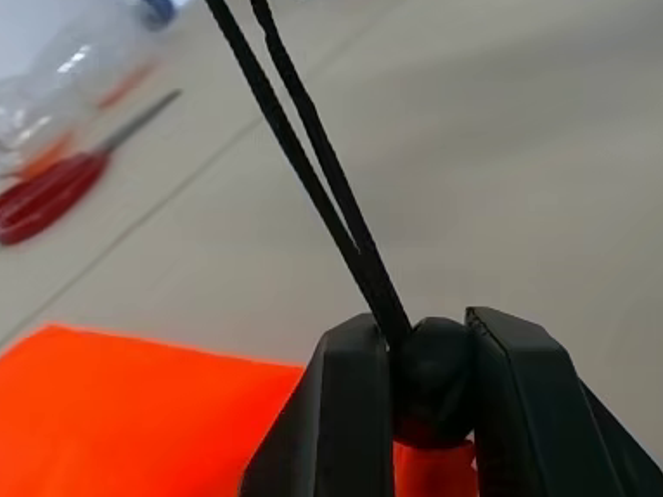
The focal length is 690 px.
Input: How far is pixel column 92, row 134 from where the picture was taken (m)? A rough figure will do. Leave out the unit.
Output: 0.51
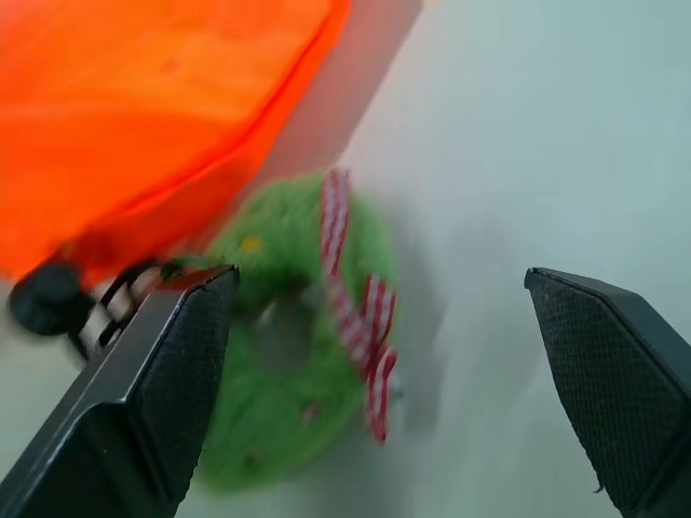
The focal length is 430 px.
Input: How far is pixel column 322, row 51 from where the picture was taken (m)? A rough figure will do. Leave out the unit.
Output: 0.15
